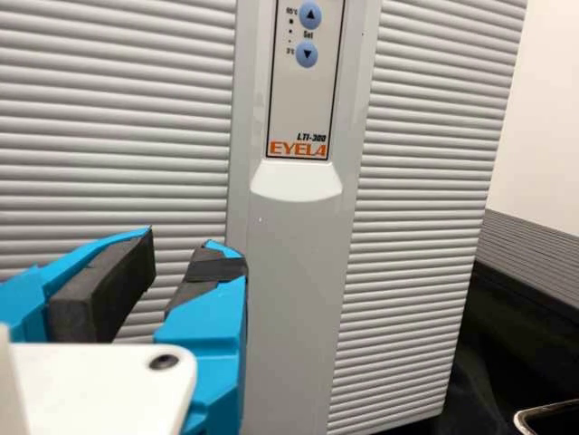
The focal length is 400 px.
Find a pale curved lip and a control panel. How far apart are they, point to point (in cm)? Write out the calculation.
Pale curved lip: pixel (297, 181), depth: about 23.9 cm
Control panel: pixel (302, 90), depth: about 22.9 cm
Offset across the image: about 5.1 cm
Depth offset = 23.9 - 22.9 = 1.0 cm
Straight-line distance = sqrt(offset across the image^2 + depth offset^2) = sqrt(5.1^2 + 1.0^2) = 5.2 cm
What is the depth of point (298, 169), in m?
0.239
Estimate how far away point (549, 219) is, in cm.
65.9
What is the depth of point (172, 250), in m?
0.224
